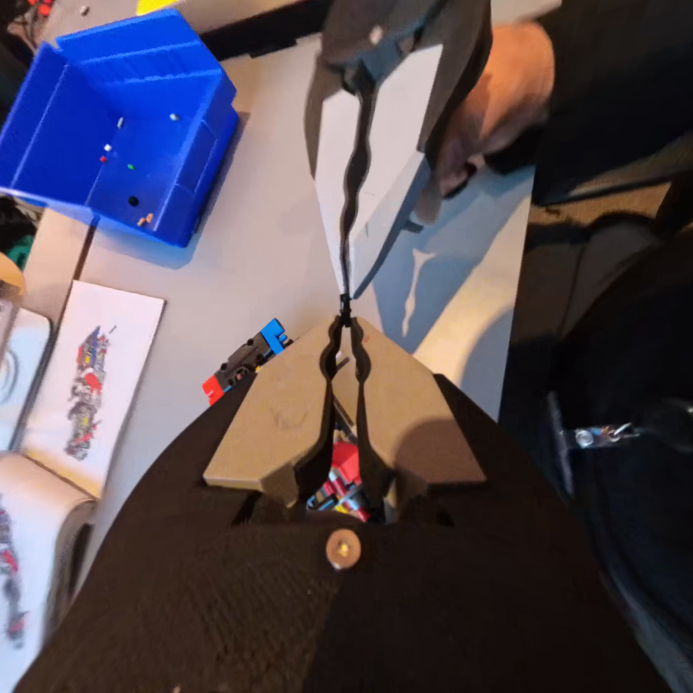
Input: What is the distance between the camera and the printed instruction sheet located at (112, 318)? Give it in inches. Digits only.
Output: 15.2
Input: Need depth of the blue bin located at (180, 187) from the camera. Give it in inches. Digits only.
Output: 12.6
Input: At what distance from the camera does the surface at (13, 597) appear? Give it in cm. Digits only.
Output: 33.2
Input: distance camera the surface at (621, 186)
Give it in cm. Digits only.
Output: 23.2
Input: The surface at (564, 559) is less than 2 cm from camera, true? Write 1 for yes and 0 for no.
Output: 0
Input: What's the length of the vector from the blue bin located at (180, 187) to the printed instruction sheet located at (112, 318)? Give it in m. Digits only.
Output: 0.199
